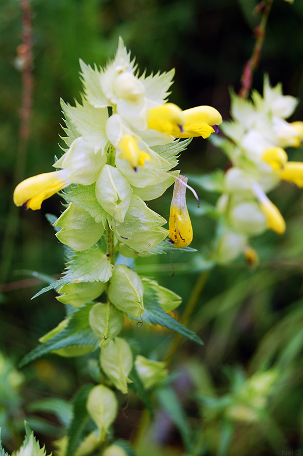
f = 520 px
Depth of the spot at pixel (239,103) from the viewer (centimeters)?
Maybe 21.2 centimetres.
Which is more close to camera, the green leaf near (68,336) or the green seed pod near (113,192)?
The green seed pod is closest.
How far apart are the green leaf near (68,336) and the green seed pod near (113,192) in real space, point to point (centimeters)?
4.6 centimetres or so.
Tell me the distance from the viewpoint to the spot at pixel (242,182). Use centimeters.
Roughly 21.1 centimetres.
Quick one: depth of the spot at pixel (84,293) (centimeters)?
Approximately 13.8 centimetres.
